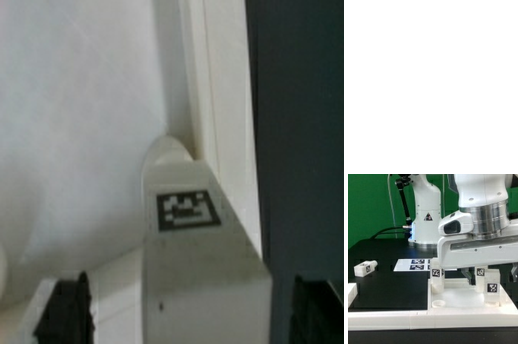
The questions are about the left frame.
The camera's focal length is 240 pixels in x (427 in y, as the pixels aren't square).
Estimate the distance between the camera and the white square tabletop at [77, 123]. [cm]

14.0 cm

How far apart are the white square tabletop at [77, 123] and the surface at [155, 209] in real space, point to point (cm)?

7.6 cm

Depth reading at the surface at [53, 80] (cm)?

13.5 cm

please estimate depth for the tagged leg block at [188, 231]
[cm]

7.6 cm

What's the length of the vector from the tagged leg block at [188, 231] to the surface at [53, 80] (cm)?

10.1 cm

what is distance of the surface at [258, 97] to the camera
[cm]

15.9 cm

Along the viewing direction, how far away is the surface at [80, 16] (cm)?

13.3 cm

